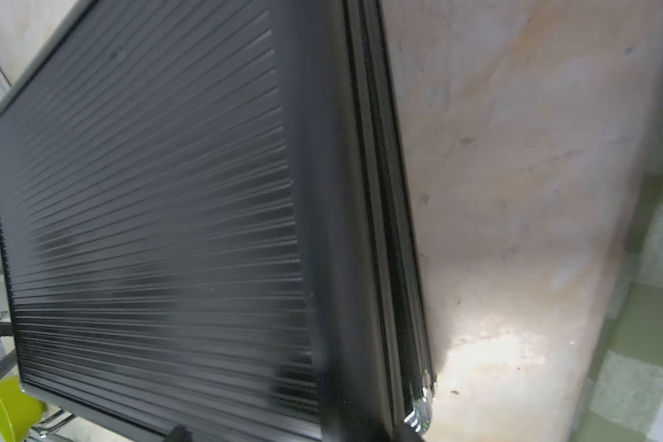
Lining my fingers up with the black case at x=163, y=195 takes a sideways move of 5.3 centimetres left.
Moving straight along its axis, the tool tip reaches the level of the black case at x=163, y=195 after 5.9 centimetres.
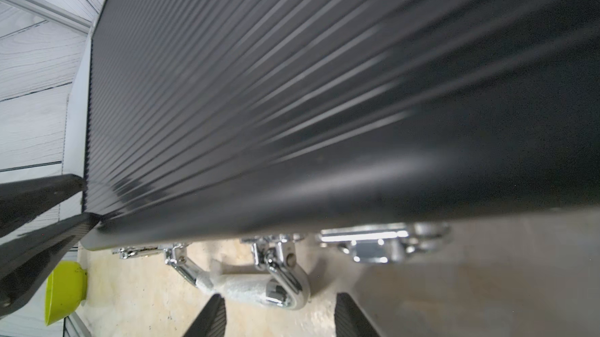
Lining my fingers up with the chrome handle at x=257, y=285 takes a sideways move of 1.4 centimetres left.
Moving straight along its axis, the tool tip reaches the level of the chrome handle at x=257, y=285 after 2.2 centimetres.
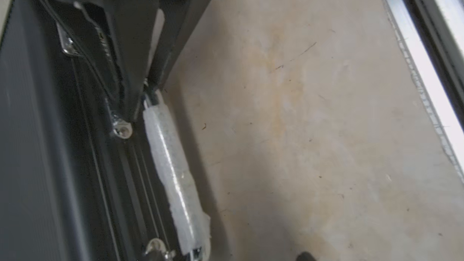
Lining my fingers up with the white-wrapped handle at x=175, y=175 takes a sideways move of 2.4 centimetres left.
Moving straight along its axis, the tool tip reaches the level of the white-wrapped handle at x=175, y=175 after 4.2 centimetres.
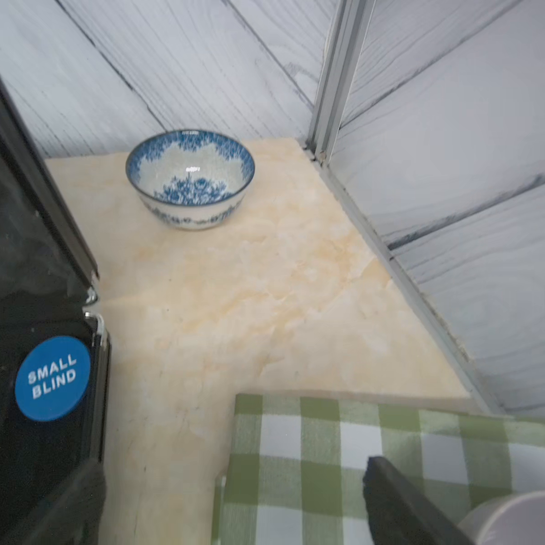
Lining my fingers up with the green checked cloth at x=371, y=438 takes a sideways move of 8.2 centimetres right.
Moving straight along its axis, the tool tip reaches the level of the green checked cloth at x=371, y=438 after 6.8 centimetres.
